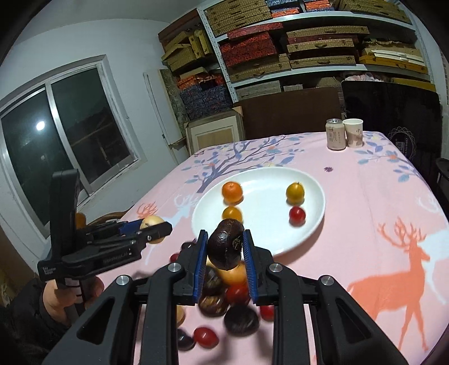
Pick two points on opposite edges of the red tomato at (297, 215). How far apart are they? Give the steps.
Physical span: about 3.1 cm
Edges: (297, 206), (297, 225)
Apparent span = 225 - 206 = 19 px
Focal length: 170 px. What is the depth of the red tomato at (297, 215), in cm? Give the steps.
Distance from the camera = focal length * physical span / apparent span = 170 * 3.1 / 19 = 27.7 cm
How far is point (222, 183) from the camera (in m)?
0.423
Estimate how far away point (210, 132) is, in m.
1.574
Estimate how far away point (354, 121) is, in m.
0.418
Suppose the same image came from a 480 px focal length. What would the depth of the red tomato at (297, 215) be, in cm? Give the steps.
Distance from the camera = focal length * physical span / apparent span = 480 * 3.1 / 19 = 78.3 cm
